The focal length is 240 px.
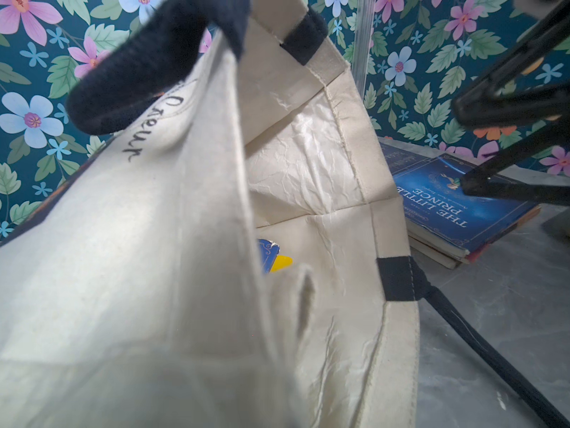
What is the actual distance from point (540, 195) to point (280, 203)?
0.695 ft

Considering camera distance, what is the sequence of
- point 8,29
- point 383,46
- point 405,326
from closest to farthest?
point 405,326, point 8,29, point 383,46

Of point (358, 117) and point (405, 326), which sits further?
point (358, 117)

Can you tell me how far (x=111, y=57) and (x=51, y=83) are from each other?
1.695ft

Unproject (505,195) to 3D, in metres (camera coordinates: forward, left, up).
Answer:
(0.182, -0.150, 0.012)

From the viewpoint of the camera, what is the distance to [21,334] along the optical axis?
0.197ft

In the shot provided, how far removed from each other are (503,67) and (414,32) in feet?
2.22

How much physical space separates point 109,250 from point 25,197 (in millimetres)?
563

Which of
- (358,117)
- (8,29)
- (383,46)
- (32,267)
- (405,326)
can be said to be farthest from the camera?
(383,46)

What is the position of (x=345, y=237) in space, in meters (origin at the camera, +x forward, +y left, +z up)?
(0.260, -0.062, -0.024)

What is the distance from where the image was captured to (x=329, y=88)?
0.23 metres

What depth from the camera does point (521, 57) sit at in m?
0.12

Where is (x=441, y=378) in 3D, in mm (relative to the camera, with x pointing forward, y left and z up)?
(213, -129, -129)

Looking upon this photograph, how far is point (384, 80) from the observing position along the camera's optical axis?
73.7cm

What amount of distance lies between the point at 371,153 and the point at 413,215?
0.13m

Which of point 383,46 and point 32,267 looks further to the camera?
point 383,46

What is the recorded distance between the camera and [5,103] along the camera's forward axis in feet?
1.18

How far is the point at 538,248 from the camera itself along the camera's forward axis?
13.62 inches

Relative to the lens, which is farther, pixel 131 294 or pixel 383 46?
pixel 383 46

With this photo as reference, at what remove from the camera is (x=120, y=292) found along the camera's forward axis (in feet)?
0.23

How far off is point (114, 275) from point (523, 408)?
29.0cm

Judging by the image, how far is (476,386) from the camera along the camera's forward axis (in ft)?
0.69

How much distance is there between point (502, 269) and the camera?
0.32 metres
